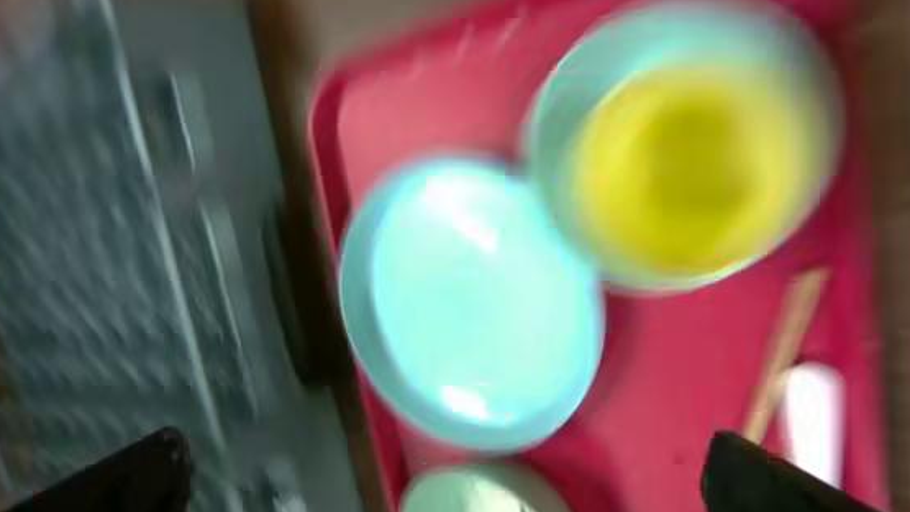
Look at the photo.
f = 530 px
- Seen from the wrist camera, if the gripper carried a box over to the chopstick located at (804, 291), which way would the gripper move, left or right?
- Right
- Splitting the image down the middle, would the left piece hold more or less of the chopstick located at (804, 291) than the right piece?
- Less
